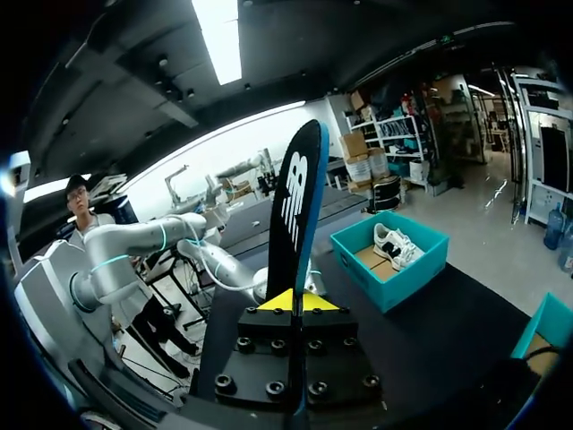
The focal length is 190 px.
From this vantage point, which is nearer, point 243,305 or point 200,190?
point 243,305

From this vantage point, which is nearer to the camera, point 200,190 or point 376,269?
point 376,269

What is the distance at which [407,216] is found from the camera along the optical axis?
2384mm

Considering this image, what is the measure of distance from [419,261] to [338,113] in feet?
16.077

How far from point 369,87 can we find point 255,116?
2.996 meters

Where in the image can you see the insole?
[295, 206]

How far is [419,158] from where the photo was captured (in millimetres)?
2807

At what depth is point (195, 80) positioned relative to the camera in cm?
238.6

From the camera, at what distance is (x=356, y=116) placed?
426.3 centimetres

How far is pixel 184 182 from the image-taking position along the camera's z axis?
4.107 meters

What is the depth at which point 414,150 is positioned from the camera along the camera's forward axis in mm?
2784

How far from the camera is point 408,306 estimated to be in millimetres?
465

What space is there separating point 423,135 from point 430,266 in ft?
9.678

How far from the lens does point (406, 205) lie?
8.809ft

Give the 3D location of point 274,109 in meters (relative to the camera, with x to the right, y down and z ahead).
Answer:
(-0.611, -2.769, 4.099)

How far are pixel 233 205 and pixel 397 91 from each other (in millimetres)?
4073

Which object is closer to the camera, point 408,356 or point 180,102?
point 408,356

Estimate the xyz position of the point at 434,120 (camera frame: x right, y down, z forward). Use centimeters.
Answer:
(225.2, -165.9, 218.3)
